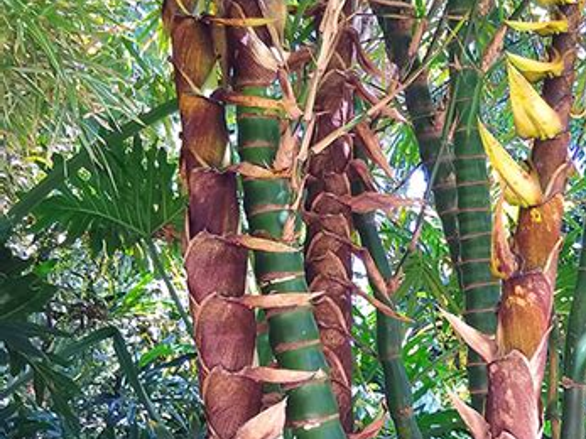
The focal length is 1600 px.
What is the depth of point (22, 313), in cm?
318.1
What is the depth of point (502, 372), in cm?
221.8
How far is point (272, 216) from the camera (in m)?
2.24
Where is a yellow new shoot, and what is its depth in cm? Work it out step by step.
Location: (510, 173)
Edge pixels: (478, 122), (534, 203)
Span in the image = √((534 - 478)² + (203 - 122)²) = 98 px
Actual span ≈ 13.4 cm
Depth = focal length × actual span / span in the image = 1600 × 13.4 / 98 = 218.8 cm
